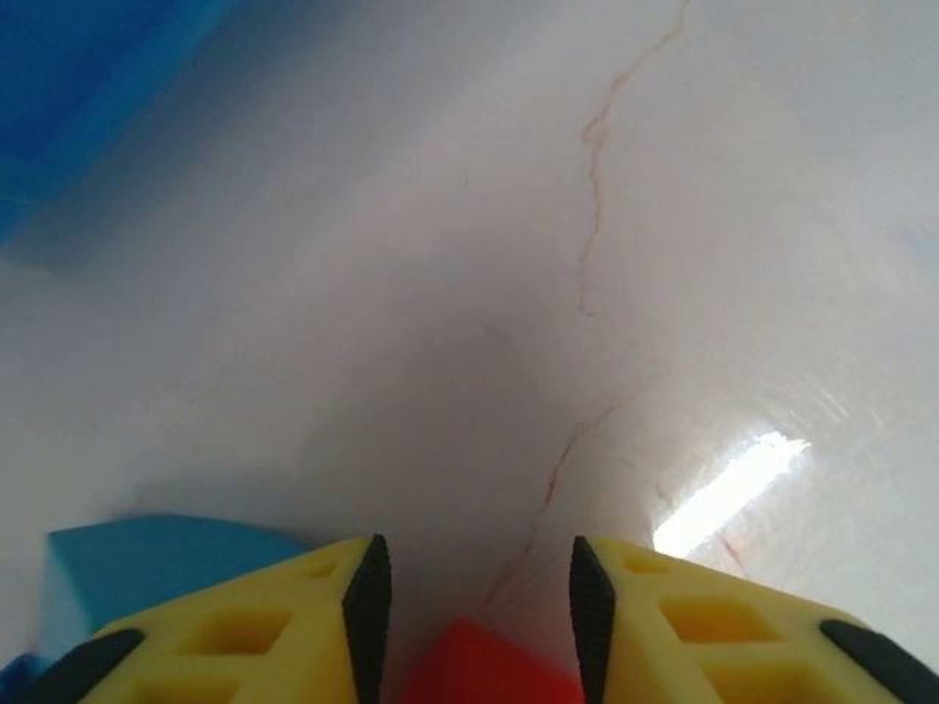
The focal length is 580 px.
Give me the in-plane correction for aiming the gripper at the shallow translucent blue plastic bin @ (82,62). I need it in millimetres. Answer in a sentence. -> In the wrist camera view, aligning the jaws with the shallow translucent blue plastic bin takes a move of 45 mm to the left and 73 mm up.
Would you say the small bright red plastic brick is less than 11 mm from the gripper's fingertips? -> No
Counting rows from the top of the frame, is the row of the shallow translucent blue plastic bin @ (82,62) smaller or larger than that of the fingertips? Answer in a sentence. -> The row number is smaller for the shallow translucent blue plastic bin @ (82,62).
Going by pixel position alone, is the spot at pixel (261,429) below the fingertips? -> No.
